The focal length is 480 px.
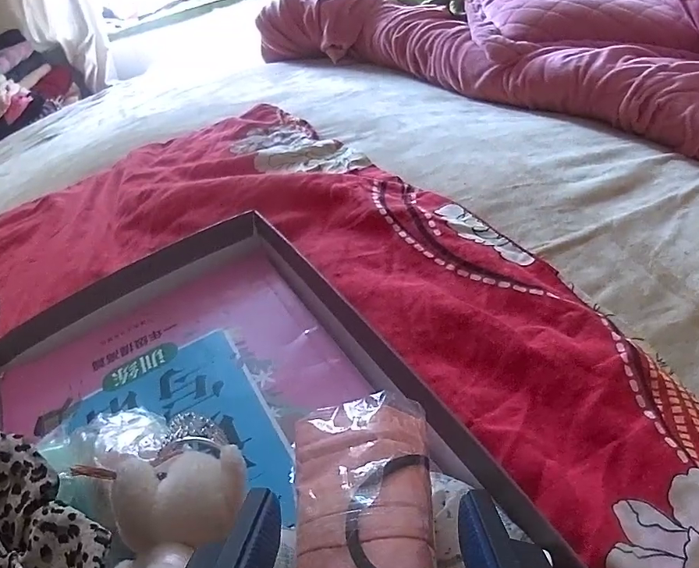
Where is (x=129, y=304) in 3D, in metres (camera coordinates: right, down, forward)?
(-0.153, 0.009, 0.313)

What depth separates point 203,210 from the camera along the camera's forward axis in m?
0.406

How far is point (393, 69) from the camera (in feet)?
2.628

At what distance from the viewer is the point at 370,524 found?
4.51 inches

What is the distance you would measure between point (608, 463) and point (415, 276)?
0.160m

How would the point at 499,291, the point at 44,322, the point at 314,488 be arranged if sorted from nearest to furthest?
the point at 314,488
the point at 499,291
the point at 44,322

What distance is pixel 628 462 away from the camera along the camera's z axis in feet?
0.542

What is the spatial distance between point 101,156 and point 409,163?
0.565 metres

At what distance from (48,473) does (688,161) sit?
57.2 centimetres

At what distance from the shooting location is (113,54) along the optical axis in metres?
2.366

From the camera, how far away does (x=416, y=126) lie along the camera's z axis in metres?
0.545

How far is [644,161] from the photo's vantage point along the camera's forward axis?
0.405 m

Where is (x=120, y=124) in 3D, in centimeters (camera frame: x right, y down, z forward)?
(-48.8, -36.3, 92.2)

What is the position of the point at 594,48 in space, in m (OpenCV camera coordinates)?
(0.304, -0.322, 0.516)

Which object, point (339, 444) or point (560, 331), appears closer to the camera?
point (339, 444)

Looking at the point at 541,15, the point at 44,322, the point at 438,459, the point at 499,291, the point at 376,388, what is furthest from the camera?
the point at 541,15

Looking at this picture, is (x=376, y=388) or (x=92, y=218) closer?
(x=376, y=388)

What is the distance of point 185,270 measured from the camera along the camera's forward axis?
32.7 centimetres

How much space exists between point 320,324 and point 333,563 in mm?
168

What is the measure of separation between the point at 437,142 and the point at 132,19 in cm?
292.8

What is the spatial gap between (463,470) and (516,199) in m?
0.251

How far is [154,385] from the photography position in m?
0.253

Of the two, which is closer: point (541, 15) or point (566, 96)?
point (566, 96)
